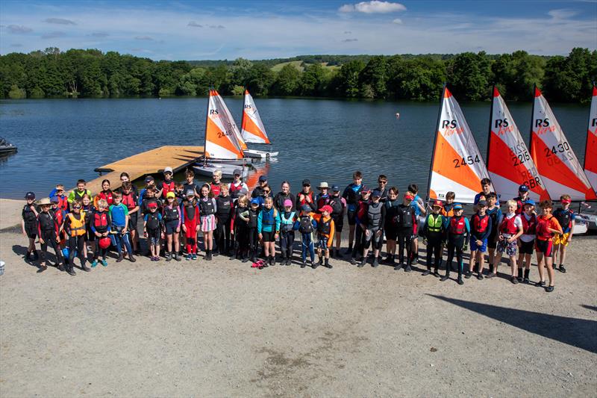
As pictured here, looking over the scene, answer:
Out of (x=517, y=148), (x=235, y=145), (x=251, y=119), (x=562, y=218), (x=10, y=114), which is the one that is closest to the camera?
(x=562, y=218)

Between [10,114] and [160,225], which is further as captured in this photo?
[10,114]

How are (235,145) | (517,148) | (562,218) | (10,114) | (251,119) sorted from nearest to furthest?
(562,218), (517,148), (235,145), (251,119), (10,114)

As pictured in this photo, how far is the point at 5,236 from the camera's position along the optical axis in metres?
13.2

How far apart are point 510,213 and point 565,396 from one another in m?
4.09

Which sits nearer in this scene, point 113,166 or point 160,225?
point 160,225

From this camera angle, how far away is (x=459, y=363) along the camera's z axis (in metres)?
7.03

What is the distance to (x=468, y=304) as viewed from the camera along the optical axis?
8906 mm

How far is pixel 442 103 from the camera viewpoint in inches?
460

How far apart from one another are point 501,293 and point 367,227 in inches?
116

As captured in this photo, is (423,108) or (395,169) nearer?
(395,169)

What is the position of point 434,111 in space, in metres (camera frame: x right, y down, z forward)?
(18.63, -11.95, 66.31)

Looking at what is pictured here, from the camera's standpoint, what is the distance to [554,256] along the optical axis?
10945 mm

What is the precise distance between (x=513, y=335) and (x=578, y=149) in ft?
94.4

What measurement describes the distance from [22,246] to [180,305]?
591 cm

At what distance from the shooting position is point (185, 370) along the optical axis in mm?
6828

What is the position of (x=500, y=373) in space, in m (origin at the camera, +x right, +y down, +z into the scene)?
(2.83, 2.45, 6.79)

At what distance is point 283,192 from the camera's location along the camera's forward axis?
11016 millimetres

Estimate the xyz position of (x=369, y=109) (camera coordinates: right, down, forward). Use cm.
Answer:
(1034, -1313, 7106)

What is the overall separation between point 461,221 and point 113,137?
3991 cm

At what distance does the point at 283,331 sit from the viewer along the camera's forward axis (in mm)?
7898

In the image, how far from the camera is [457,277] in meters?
10.1

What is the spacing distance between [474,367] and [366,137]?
36270 mm
